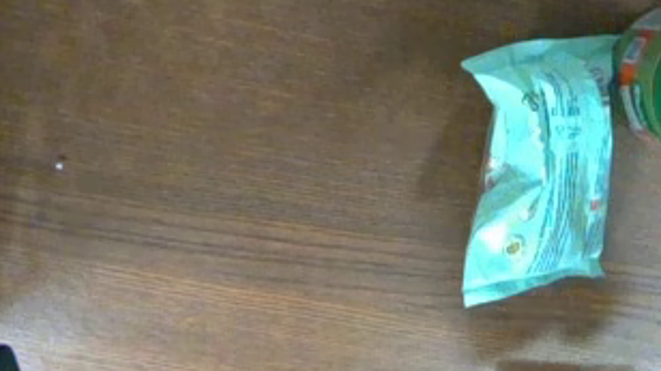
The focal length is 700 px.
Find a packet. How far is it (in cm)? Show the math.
Position in the image: (541, 78)
Edge pixels: (538, 42), (540, 286)
Apparent size = √((540 − 538)² + (286 − 42)²) = 244 px
Actual size ≈ 11.3 cm
Distance = focal length × actual size / apparent size = 700 × 11.3 / 244 = 32.4 cm
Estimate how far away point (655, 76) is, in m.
0.28
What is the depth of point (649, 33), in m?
0.30
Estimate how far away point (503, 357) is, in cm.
37.0
